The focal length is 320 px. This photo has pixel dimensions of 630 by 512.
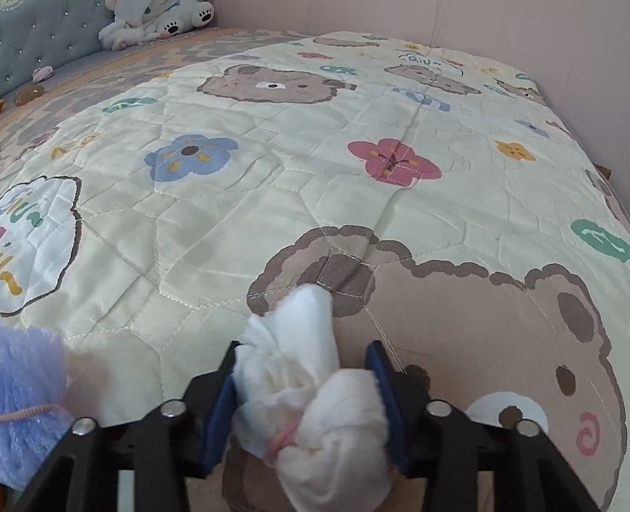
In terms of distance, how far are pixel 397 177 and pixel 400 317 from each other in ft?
0.451

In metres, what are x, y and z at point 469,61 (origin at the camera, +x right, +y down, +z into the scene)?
(0.593, -0.753, 0.927)

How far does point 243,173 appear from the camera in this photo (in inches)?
8.81

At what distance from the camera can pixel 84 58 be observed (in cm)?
105.3

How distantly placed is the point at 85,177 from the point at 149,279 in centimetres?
15.5

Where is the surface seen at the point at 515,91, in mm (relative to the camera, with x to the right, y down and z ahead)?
(614, -510, 718)

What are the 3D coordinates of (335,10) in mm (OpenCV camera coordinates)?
(101, -1137, 1121)

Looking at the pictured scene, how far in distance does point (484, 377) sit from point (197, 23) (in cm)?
194.1

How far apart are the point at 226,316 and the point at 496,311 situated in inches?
5.44

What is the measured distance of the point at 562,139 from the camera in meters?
0.441

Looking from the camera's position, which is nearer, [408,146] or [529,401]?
[529,401]

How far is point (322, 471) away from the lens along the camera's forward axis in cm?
7.4

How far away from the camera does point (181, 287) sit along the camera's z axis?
5.79 inches

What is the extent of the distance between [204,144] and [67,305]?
7.20 inches

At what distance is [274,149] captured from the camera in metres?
0.255

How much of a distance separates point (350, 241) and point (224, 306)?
78mm

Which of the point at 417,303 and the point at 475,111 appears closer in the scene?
the point at 417,303

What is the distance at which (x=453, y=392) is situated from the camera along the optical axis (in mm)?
115

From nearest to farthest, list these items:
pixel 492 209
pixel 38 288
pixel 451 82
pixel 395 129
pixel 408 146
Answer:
pixel 38 288
pixel 492 209
pixel 408 146
pixel 395 129
pixel 451 82

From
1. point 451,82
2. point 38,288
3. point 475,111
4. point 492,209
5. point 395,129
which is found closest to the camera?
point 38,288

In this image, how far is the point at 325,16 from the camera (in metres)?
1.161

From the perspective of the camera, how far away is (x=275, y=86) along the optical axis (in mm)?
404
